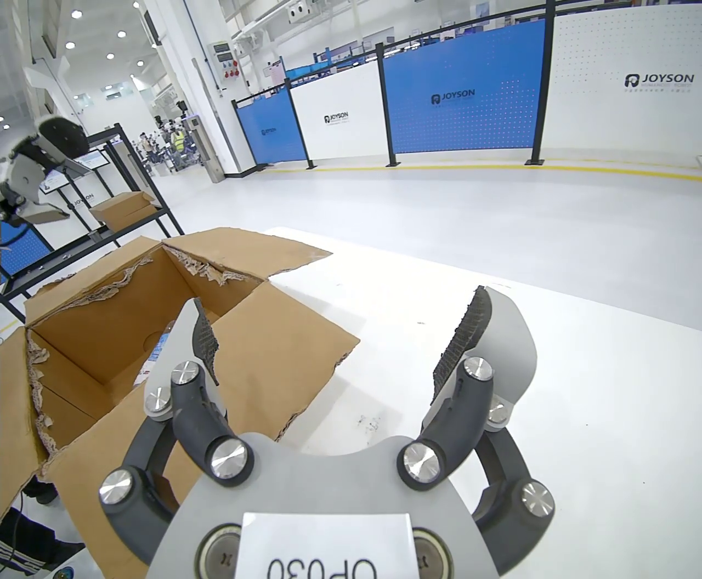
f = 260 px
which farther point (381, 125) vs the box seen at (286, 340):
Point (381, 125)
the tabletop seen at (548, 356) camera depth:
0.30m
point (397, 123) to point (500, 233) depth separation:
1.14m
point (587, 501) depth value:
0.20m
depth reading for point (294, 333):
0.25m
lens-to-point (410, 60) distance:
2.24m
